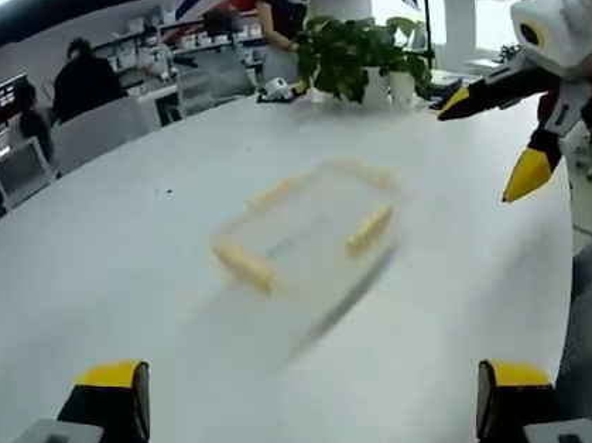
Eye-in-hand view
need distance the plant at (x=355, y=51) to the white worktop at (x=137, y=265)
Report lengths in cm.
around 67.1 cm
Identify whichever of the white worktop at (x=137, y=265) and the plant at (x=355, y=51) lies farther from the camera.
the plant
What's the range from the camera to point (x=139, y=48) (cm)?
around 392.2 cm
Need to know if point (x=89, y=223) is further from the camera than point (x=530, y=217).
yes
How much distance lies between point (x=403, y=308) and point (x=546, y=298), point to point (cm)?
around 15.1 cm
